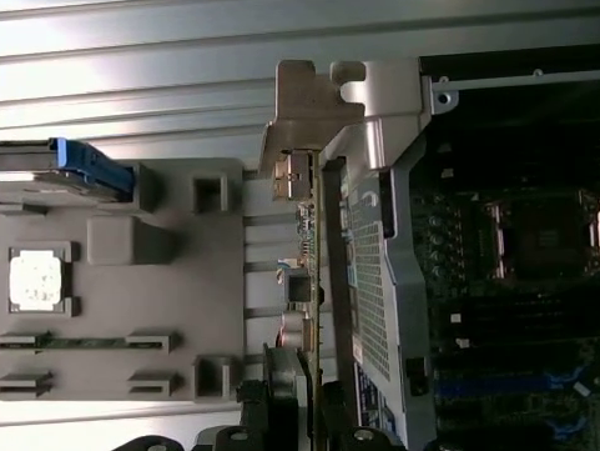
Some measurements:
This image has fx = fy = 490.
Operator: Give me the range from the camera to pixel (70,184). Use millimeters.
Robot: 294 millimeters
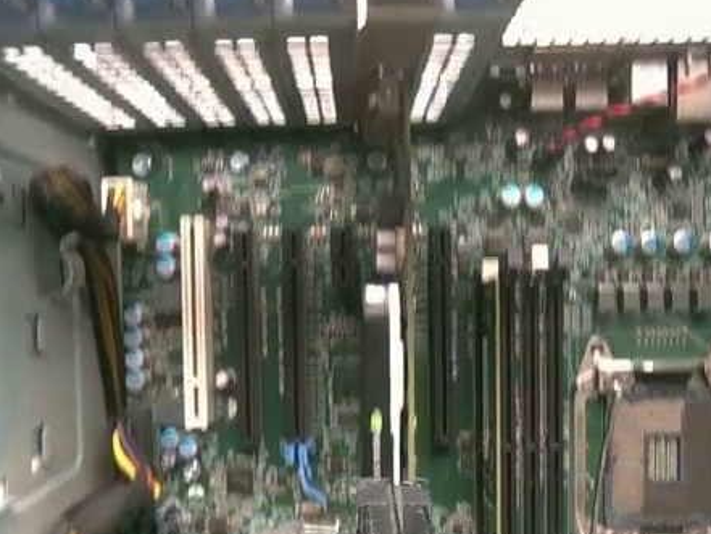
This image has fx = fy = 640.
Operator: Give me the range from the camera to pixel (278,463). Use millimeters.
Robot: 268 millimeters
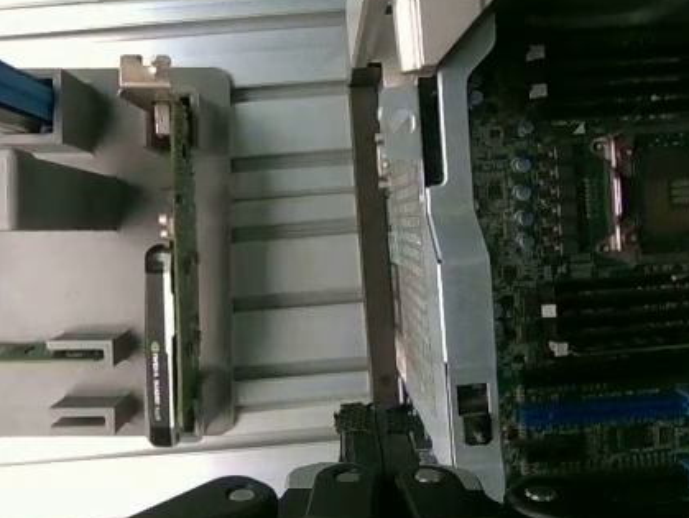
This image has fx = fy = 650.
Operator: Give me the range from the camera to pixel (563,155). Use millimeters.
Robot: 350 millimeters
